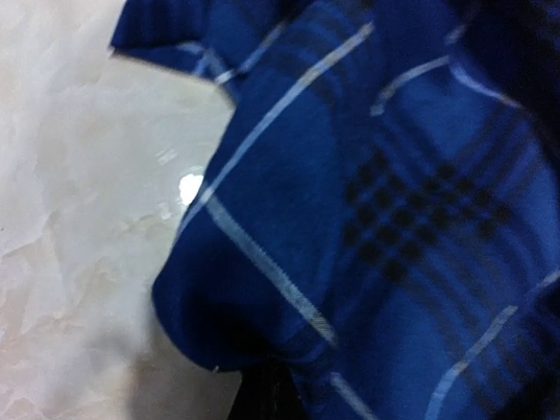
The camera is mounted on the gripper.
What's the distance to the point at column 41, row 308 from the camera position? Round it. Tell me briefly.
Its depth is about 4 inches.

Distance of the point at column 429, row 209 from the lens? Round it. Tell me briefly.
Depth: 5 inches.

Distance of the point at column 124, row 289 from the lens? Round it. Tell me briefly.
4 inches or so.

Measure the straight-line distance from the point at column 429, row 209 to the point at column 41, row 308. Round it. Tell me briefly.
6 inches or so.

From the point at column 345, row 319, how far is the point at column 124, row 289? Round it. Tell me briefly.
About 3 inches apart.

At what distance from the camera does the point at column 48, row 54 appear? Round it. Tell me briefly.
The point at column 48, row 54 sits about 4 inches away.

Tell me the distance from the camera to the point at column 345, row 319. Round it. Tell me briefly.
4 inches, roughly.

